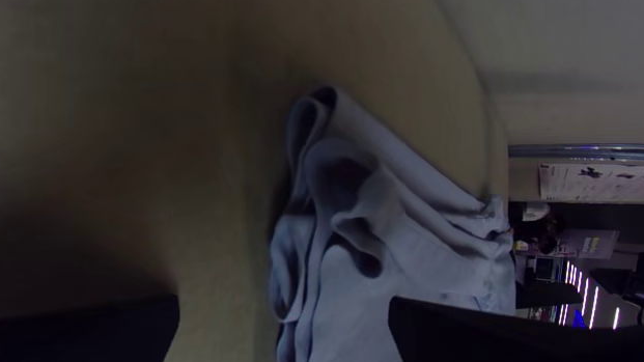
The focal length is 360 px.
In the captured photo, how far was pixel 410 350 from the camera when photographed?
0.289 feet

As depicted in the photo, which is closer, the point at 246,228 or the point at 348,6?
the point at 246,228

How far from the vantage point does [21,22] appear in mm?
66

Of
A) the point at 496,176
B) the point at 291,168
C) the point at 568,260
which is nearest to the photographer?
the point at 291,168

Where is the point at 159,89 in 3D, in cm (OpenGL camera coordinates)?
(-5.2, 3.1, -10.6)

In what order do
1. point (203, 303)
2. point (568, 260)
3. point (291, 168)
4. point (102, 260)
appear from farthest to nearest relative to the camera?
point (568, 260) → point (291, 168) → point (203, 303) → point (102, 260)

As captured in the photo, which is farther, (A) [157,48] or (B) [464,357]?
(A) [157,48]

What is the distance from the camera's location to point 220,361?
0.123m

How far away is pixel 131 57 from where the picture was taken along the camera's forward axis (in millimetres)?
97

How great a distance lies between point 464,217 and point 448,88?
152mm

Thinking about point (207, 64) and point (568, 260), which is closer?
point (207, 64)

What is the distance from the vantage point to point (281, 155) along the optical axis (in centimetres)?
15.4

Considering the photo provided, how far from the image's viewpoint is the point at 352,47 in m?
0.210

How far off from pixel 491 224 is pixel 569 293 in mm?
1069

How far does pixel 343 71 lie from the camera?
0.200 metres

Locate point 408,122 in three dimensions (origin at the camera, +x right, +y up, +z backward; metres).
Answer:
(0.070, 0.047, -0.282)

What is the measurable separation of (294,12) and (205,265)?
0.405 ft

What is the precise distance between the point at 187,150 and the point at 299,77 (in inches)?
2.80

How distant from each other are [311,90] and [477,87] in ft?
1.703

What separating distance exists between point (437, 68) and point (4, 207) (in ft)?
1.282

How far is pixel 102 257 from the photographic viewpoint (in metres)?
0.089

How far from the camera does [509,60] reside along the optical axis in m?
0.527

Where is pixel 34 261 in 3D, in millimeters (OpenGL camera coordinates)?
(-76, -20, -71)
